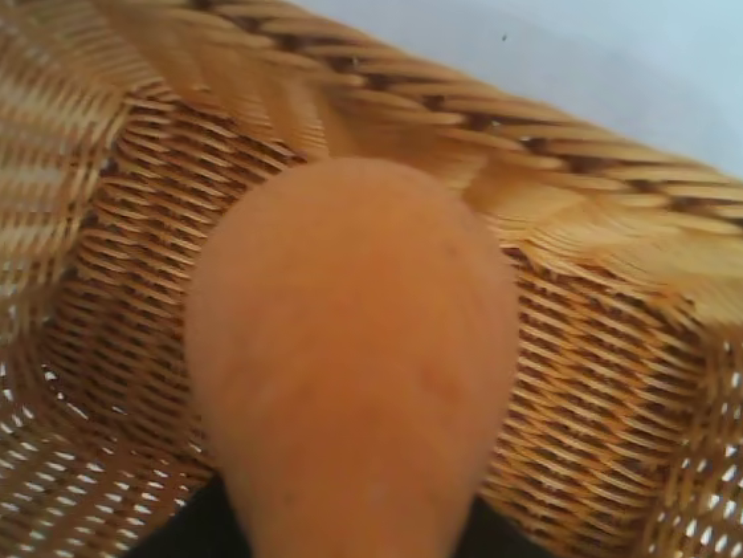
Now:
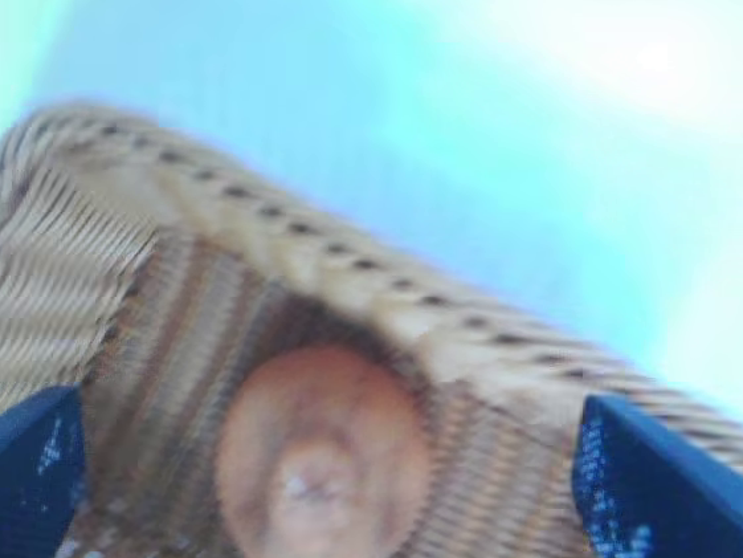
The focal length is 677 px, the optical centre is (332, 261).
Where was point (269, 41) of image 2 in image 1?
out of view
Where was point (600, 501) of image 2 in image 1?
on the gripper
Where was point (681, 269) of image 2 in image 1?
out of view
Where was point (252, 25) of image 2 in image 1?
out of view
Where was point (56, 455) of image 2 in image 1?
on the gripper
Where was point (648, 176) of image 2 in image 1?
out of view
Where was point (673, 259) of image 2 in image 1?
out of view
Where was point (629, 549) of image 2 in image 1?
on the gripper
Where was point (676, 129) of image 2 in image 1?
out of view
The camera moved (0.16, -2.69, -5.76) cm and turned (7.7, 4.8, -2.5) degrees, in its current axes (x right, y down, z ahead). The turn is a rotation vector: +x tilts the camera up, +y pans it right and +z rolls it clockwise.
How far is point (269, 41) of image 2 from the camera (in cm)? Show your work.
Same point in image 1: out of view, so can't triangulate
Depth by eye ≈ 29.5 cm
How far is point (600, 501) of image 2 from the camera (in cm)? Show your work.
Same point in image 1: it moves with the camera, so can't triangulate
Depth by eye ≈ 11.3 cm
